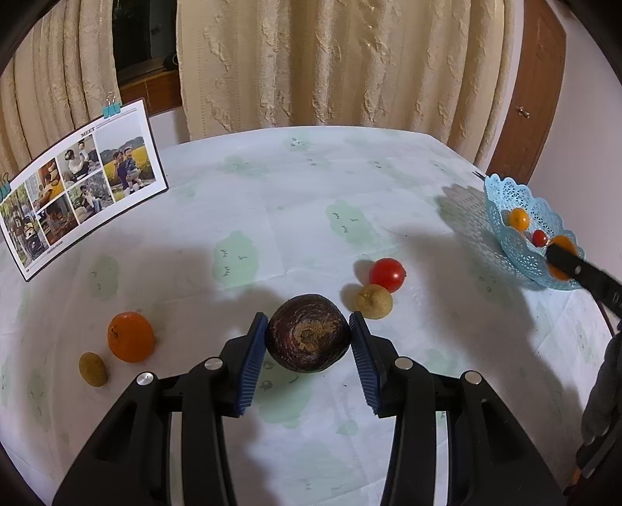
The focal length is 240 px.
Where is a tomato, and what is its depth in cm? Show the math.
Location: (387, 274)
Endpoints: (371, 266), (404, 281)
Apparent size = sqrt((404 - 371)**2 + (281 - 266)**2) = 36 px
Real size ~ 2.9 cm
Depth = focal length * real size / apparent size = 240 * 2.9 / 36 = 19.3 cm
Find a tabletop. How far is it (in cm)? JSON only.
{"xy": [296, 218], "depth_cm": 24.7}
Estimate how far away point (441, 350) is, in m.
0.155
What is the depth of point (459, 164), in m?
0.399
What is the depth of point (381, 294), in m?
0.165
